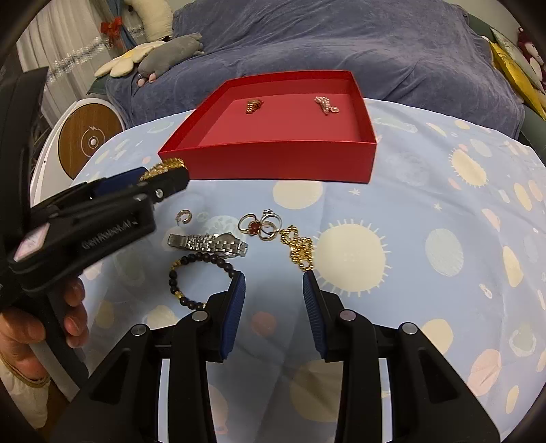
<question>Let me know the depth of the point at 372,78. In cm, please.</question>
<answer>56.8cm</answer>
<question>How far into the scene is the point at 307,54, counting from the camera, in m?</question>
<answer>0.596m</answer>
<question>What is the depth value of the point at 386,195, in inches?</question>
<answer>7.4in</answer>
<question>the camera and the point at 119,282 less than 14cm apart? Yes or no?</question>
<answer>no</answer>
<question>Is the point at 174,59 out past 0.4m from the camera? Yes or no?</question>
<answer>yes</answer>
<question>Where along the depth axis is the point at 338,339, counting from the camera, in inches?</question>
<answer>2.7in</answer>
